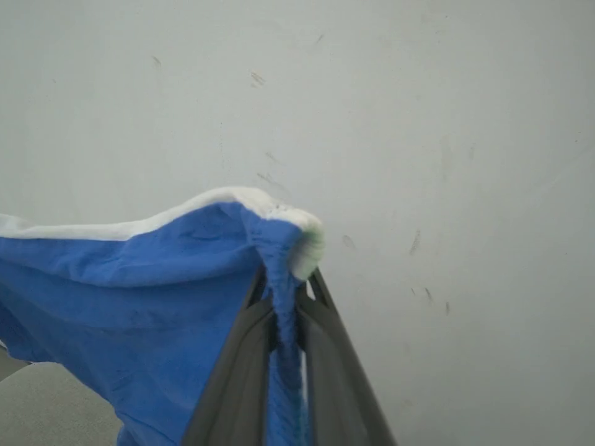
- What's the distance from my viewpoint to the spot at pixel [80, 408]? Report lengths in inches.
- 17.4 in
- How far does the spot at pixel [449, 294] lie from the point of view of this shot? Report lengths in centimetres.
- 28.2 cm
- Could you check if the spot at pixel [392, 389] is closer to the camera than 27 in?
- Yes
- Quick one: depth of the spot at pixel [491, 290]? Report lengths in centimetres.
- 26.5 cm
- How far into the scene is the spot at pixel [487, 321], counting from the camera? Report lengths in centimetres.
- 27.8 cm
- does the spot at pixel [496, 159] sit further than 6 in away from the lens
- Yes
